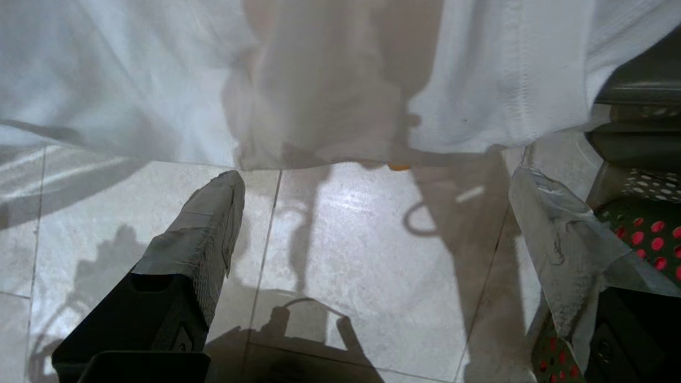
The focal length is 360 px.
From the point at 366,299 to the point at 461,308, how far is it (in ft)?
0.480

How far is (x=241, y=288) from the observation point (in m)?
0.543

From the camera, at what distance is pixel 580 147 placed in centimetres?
50.5

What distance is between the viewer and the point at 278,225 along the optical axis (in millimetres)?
529

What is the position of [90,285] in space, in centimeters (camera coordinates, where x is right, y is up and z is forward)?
(-37.9, -14.2, 54.7)

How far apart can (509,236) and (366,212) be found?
8.47 inches

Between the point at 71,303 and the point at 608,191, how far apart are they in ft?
2.700

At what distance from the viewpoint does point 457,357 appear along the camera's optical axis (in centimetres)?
55.3

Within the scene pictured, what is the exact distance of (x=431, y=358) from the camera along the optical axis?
0.554m

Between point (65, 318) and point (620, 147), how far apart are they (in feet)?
2.711

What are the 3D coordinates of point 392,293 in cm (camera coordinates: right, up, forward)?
(7.8, -15.3, 54.0)

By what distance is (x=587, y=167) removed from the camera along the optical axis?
0.508m

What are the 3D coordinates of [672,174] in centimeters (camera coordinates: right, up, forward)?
(43.1, 2.2, 45.1)

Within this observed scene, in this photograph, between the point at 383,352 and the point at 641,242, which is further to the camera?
the point at 383,352

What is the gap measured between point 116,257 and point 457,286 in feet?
1.681

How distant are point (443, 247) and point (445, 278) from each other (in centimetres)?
4.8

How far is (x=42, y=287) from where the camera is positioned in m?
0.548

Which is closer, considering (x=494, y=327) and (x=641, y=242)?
(x=641, y=242)

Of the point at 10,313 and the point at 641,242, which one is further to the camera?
the point at 10,313

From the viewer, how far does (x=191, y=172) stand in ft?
1.711

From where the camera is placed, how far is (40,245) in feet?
1.768
